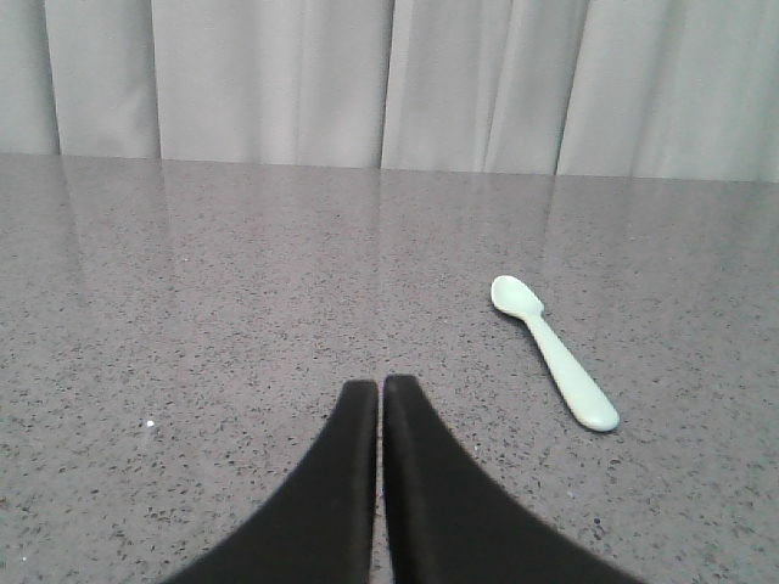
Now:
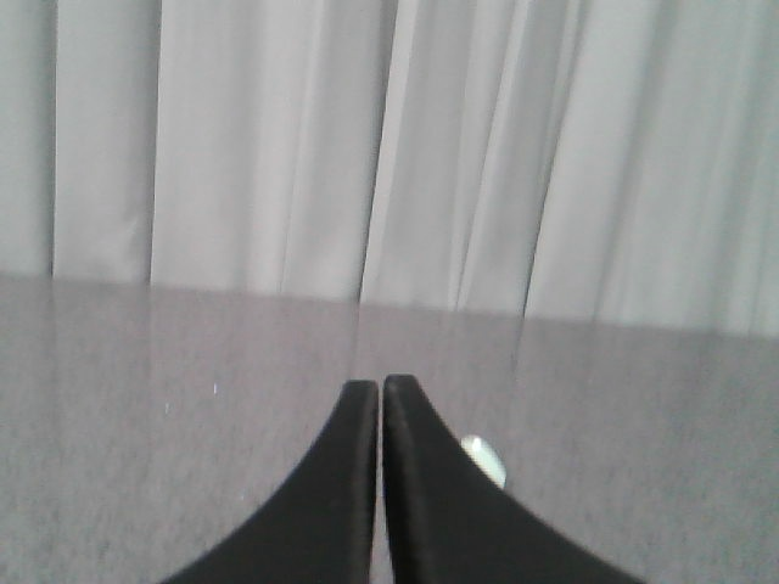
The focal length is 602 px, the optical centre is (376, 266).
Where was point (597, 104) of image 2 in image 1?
out of view
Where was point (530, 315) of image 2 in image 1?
[562, 173]
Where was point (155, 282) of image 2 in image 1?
[165, 156]
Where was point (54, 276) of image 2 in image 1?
[61, 152]
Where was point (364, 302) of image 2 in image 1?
[385, 167]
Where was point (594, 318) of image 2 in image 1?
[631, 172]
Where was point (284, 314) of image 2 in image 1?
[302, 180]
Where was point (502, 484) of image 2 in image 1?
[539, 313]
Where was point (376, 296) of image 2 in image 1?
[398, 161]
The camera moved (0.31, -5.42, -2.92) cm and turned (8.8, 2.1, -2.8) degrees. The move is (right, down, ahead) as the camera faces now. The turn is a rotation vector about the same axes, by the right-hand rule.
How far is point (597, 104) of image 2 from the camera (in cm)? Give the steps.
Match in image 1: out of view, so can't triangulate
Estimated depth ≈ 76.6 cm
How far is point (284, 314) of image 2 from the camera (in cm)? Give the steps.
Match in image 1: (302, 180)
Lens distortion: small
Corrected for the turn = (302, 180) rotated by (-8.8, -2.1, 2.8) degrees = (282, 269)
Parallax in y = 269 − 314 = -45 px
Pixels from centre = 269 − 266 = 3 px
Depth = (focal length × move down − pixels from centre × move ahead) / parallax = (602 × (-5.42) − 3 × (-2.92)) / (-45) = (-3262.84 − (-8.76)) / (-45) = -3254.08 / (-45) = 72.3 cm
